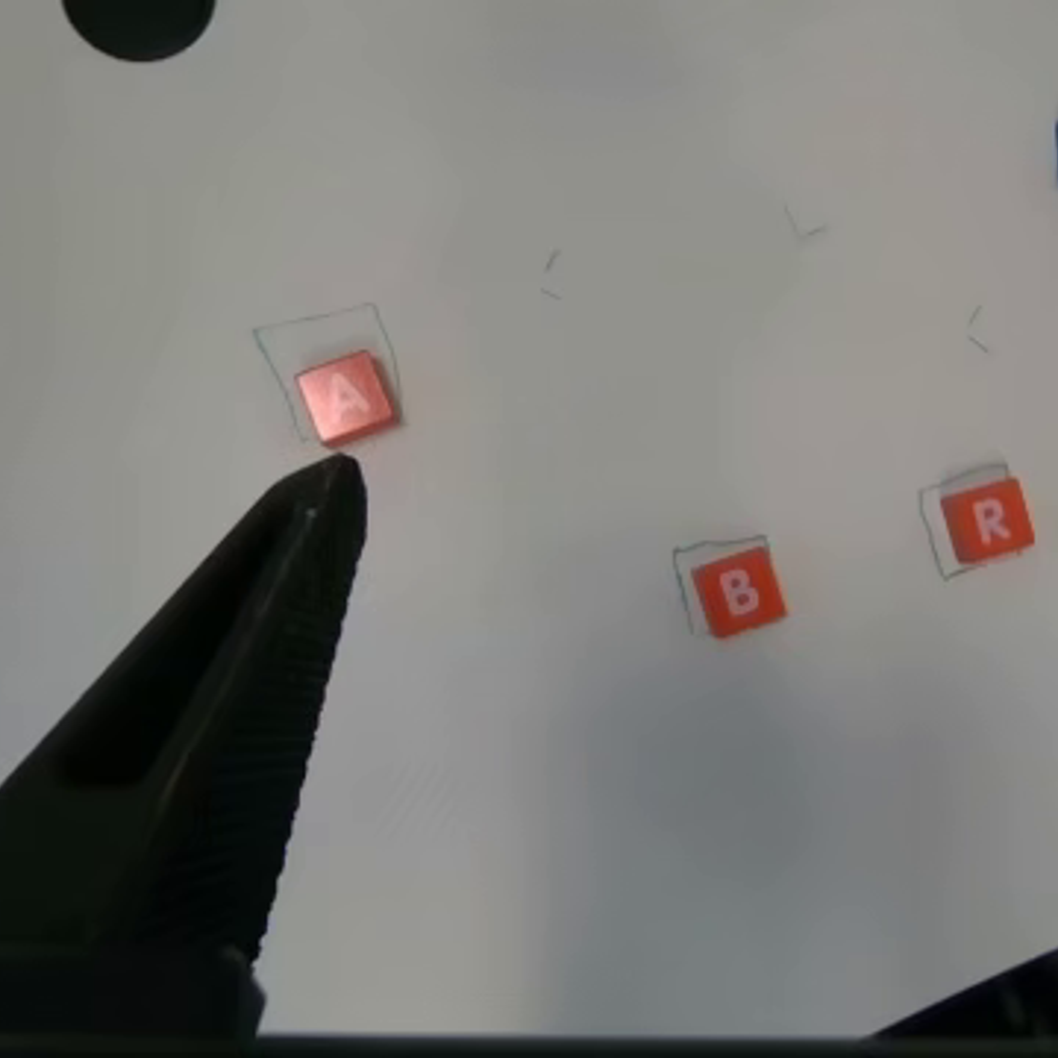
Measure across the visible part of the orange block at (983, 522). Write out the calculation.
Real size ≈ 3.3 cm
Endpoints: (951, 531), (1028, 511)
Size in pixels = √((1028 - 951)² + (531 - 511)²) = 80 px
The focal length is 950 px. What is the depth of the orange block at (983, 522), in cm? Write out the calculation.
Distance from the camera = focal length · real size / size in pixels = 950 · 3.3 / 80 = 39.2 cm
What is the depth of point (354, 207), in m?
0.384
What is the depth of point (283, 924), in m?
0.366
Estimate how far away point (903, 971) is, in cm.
39.5
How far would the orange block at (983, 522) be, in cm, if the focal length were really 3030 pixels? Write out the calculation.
Distance from the camera = focal length · real size / size in pixels = 3030 · 3.3 / 80 = 125.0 cm
